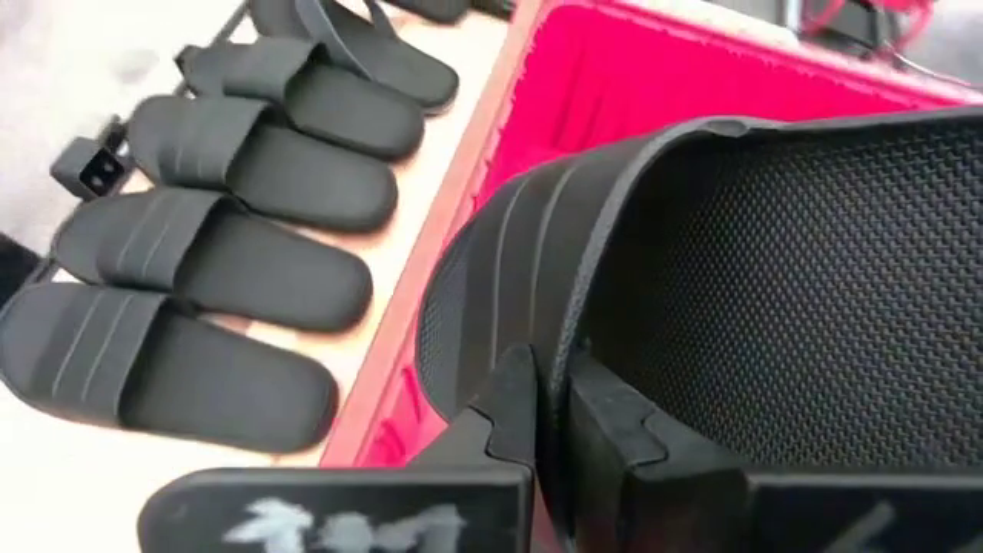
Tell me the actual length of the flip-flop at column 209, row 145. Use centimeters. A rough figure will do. 28 centimeters
